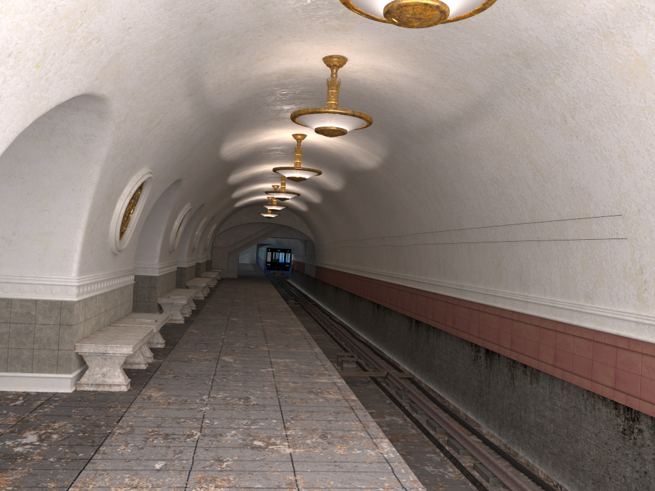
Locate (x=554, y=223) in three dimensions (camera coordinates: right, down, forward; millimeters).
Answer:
(2721, -265, 7122)

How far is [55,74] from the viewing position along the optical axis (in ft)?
13.0

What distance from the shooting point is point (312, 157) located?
14610 millimetres

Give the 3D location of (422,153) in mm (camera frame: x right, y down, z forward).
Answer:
(1569, -1514, 9799)

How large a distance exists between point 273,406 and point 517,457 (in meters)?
3.90

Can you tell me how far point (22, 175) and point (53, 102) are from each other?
223 cm

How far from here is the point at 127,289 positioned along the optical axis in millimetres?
9182

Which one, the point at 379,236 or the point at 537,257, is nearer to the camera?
the point at 537,257

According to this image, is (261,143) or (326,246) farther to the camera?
(326,246)

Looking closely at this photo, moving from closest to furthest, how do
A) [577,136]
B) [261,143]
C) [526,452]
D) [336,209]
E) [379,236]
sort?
[577,136]
[526,452]
[261,143]
[379,236]
[336,209]

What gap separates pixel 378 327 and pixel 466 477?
9591 mm

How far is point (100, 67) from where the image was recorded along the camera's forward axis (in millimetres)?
4518

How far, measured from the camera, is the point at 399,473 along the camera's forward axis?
4504 millimetres

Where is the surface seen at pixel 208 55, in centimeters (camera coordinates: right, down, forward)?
(-121, -193, 603)

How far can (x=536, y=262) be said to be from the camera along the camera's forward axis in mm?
7743

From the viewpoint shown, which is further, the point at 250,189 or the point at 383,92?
the point at 250,189

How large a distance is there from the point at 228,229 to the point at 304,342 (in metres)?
21.7

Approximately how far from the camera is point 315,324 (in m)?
23.1

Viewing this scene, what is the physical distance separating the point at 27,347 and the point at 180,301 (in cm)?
615

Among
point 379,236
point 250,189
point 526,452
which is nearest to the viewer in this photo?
point 526,452

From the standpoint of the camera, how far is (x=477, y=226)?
944cm

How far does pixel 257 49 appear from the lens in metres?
6.51

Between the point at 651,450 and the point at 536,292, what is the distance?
8.42 ft
